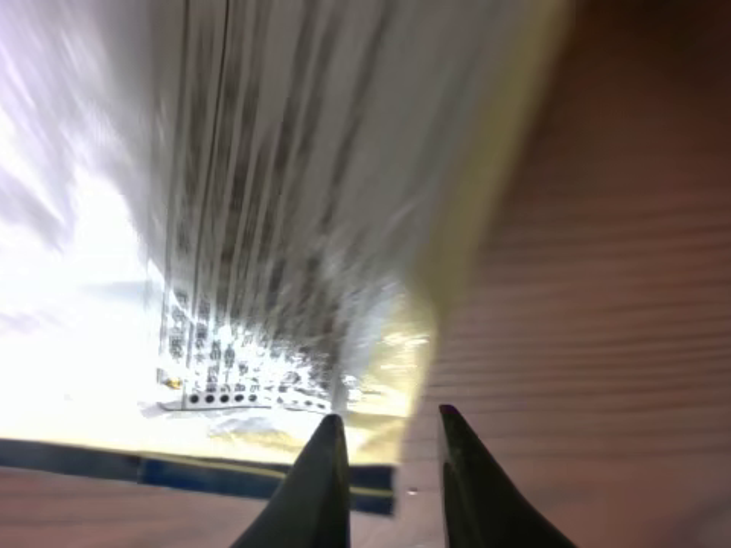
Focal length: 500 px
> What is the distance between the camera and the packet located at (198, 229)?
about 10.8 centimetres
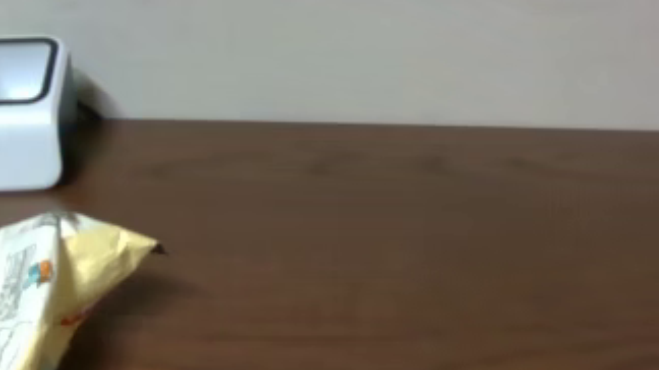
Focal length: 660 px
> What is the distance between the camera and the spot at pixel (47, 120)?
about 45.5 centimetres
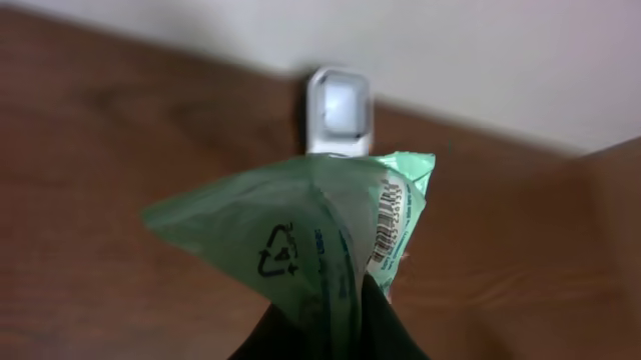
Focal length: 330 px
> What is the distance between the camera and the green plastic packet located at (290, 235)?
about 7.4 centimetres
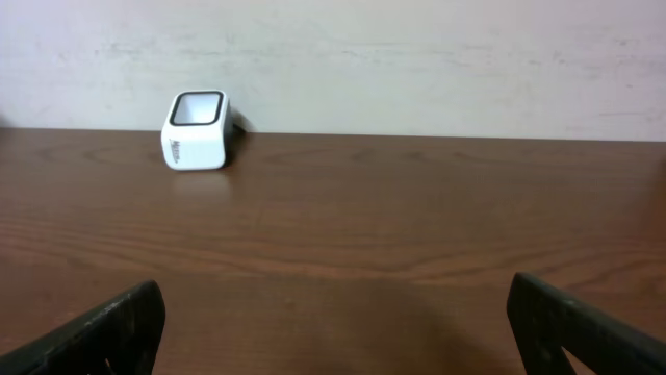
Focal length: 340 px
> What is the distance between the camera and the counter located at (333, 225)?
about 38.3 centimetres
